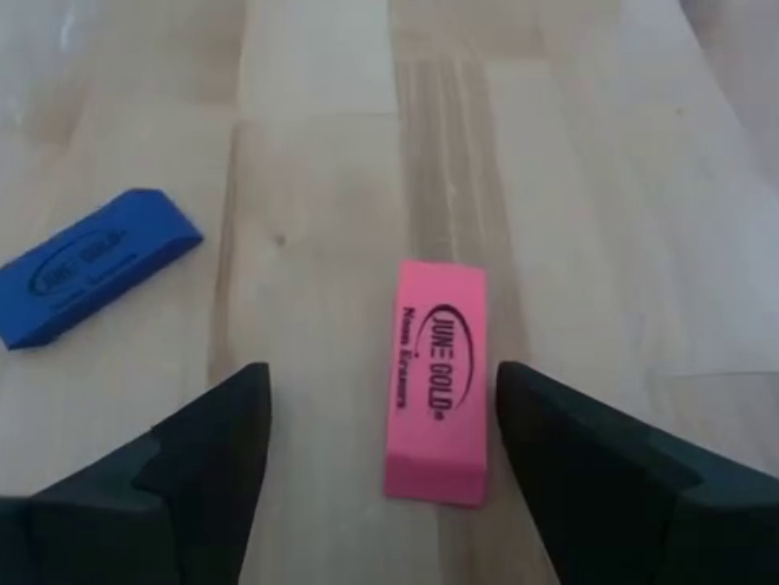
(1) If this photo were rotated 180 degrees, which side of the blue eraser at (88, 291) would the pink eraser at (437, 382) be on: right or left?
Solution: left
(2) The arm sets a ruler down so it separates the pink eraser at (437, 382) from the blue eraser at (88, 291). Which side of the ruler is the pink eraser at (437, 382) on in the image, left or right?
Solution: right
